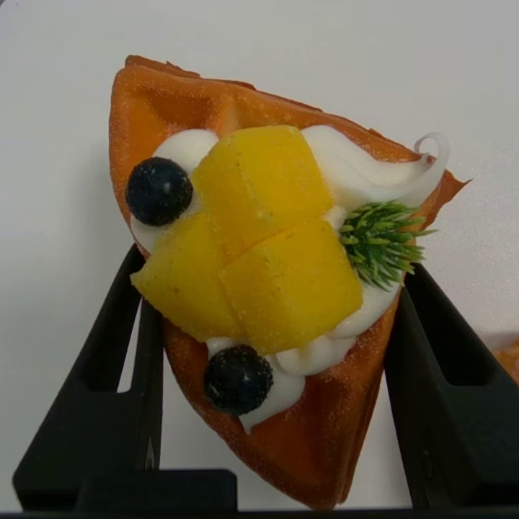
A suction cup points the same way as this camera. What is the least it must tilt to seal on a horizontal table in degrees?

9

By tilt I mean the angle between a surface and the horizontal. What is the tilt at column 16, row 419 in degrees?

0

